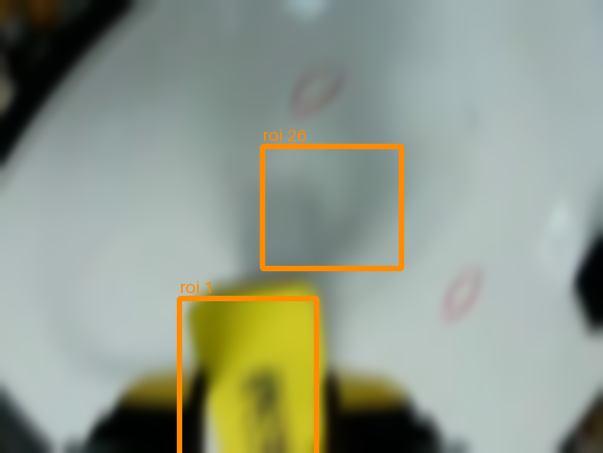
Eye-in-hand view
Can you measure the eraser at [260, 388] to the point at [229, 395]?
0.011m
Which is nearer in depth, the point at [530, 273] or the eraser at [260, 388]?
the eraser at [260, 388]
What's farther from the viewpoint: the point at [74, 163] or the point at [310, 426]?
the point at [74, 163]
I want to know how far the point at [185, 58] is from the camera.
0.183m
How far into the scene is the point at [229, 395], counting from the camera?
0.095m
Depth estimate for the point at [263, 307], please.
0.103m
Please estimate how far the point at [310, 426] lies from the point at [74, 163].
0.215m
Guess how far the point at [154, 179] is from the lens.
0.184m
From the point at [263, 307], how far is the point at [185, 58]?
0.172m
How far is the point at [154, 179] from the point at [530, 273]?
0.273m
